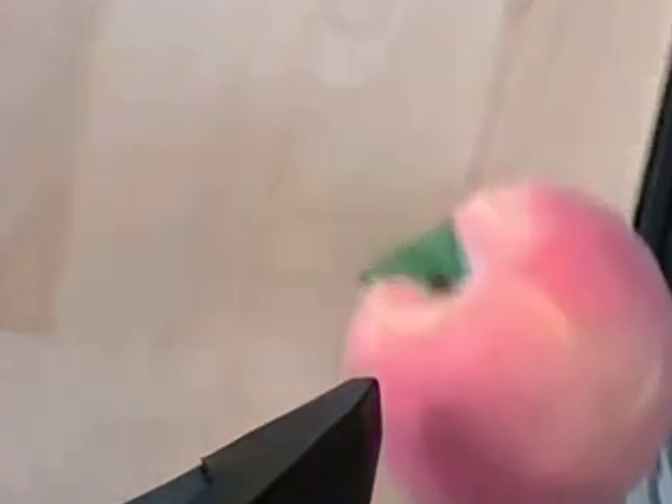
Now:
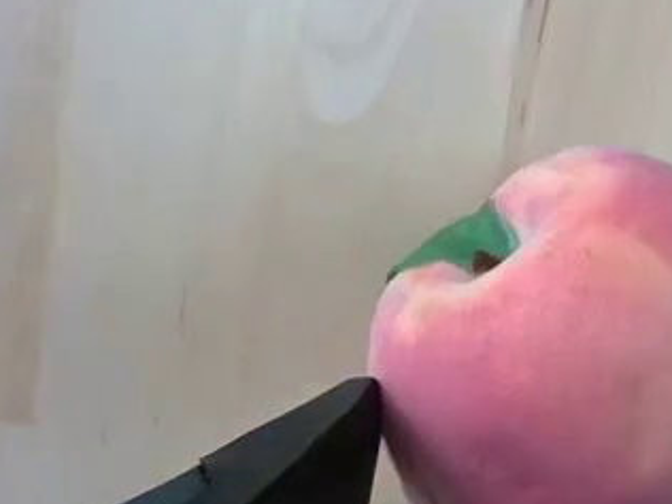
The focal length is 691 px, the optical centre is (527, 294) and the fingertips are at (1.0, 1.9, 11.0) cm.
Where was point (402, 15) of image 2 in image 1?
[404, 6]
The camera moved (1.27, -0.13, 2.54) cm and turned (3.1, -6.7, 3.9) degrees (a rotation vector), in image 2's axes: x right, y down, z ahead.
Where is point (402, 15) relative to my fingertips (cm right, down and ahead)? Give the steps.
Match in image 1: (404, 6)
Lens distortion: small
With the camera's turn undone = (404, 6) rotated by (-3.1, 6.7, -3.9) degrees = (470, 59)
Shift in x = 470 - 402 = 68 px
Pixels from centre = 470 - 527 = -57 px
Depth = (focal length * move right - pixels from centre * move ahead) / shift = (691 * 1.27 - (-57) * 2.54) / 68 = (877.57 - (-144.78)) / 68 = 1022.35 / 68 = 15.0 cm
Right of the camera = (x - centre x) * depth / focal length = (402 - 527) * 15.0 / 691 = -2.7 cm
Down from the camera = (y - centre y) * depth / focal length = (15 - 294) * 15.0 / 691 = -6.1 cm
From the fingertips = (right, down, depth) - fingertips = (-2.7, -6.1, 15.0) - (1.0, 1.9, 11.0) = (-3.7, -8.0, 4.0) cm
Would closing now pinch that exact spot? no
